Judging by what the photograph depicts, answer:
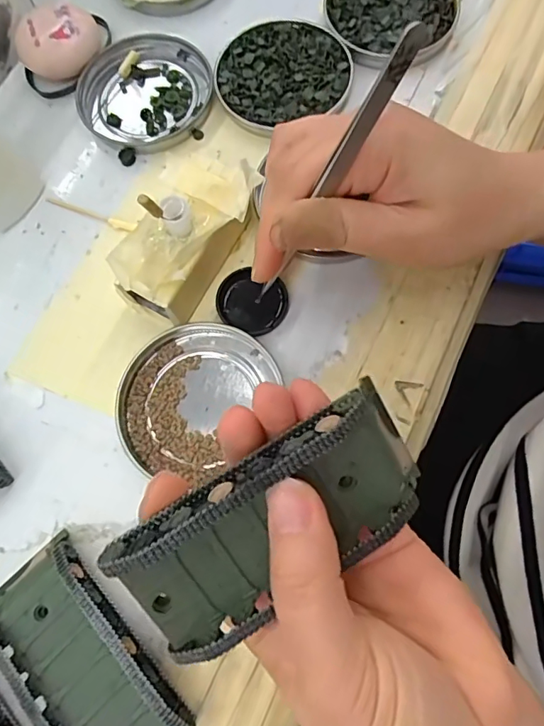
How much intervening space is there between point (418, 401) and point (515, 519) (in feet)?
0.389

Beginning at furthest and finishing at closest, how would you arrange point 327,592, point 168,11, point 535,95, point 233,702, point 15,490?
point 168,11 → point 535,95 → point 15,490 → point 233,702 → point 327,592

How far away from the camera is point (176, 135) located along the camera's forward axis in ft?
0.927

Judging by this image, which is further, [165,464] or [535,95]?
[535,95]

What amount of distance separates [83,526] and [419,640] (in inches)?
6.10

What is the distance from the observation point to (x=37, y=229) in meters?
0.278

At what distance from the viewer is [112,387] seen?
0.819 ft

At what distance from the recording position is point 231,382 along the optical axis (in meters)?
0.247

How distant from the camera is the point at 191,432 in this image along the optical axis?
241mm

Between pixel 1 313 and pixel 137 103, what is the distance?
5.76 inches

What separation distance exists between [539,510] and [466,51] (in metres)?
0.272

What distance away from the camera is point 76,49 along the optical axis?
28.9cm

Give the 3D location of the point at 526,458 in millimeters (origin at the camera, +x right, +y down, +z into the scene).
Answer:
(154, 57, 299)

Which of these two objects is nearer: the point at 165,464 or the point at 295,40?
the point at 165,464

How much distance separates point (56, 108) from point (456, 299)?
0.262 m

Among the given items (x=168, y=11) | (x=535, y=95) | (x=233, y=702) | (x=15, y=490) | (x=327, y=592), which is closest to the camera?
(x=327, y=592)

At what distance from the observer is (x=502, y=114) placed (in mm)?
269

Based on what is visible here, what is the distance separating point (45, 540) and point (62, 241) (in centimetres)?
15.6

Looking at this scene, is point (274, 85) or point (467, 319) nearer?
point (467, 319)

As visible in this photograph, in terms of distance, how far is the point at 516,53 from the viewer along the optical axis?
27.9 centimetres

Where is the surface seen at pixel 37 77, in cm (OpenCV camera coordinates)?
(-14.2, -17.4, 29.8)

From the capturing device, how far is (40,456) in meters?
0.245

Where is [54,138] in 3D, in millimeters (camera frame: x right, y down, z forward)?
(-129, -134, 293)
